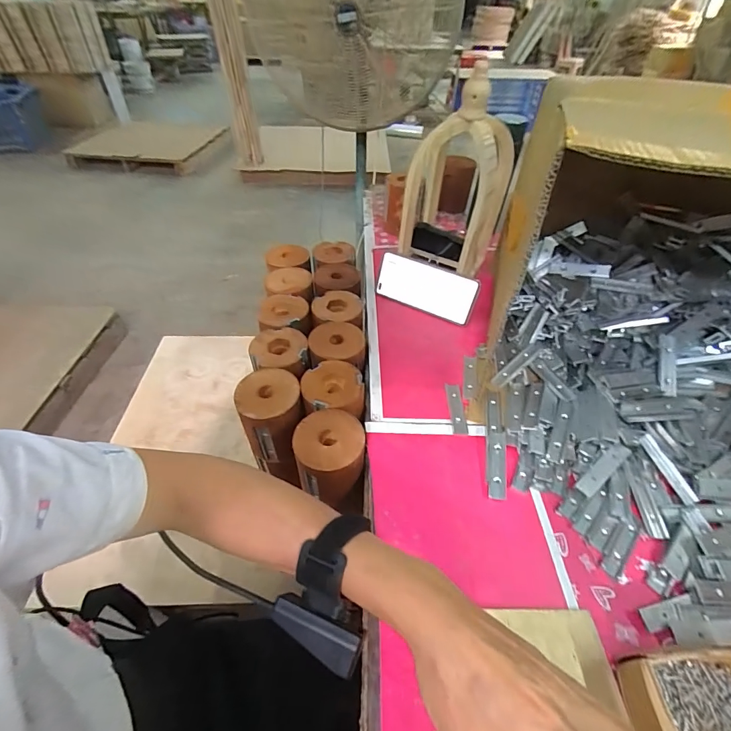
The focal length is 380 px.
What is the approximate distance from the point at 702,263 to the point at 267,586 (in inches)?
31.50

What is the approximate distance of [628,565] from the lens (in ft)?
1.216

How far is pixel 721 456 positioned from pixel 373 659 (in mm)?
430

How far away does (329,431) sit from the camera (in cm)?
42.7

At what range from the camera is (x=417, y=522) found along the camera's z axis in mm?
386

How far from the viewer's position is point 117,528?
255mm

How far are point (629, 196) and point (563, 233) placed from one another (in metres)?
0.096

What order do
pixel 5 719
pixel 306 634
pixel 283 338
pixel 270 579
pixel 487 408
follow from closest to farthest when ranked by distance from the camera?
pixel 5 719 → pixel 306 634 → pixel 487 408 → pixel 283 338 → pixel 270 579

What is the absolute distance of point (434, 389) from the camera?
50.9 centimetres

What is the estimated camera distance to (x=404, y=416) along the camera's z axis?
479 mm

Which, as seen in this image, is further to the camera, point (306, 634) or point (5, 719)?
point (306, 634)

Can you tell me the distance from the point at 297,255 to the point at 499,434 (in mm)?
459

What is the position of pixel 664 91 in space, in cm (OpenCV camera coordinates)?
(31.2, -28.6, 40.0)

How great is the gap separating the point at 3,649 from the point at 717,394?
71.2 centimetres

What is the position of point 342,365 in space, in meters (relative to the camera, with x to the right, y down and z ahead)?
(-0.030, 0.000, 0.498)

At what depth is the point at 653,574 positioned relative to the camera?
0.364 meters

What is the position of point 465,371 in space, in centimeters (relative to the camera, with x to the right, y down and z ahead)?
(14.1, 0.9, 53.9)

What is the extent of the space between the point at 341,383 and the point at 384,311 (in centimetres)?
20.2

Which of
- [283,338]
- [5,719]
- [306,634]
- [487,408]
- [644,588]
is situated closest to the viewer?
[5,719]

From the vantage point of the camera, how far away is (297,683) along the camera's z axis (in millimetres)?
381

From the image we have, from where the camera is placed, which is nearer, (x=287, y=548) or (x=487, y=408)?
(x=287, y=548)

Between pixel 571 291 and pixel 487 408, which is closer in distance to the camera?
pixel 487 408

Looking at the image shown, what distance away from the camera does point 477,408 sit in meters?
0.489
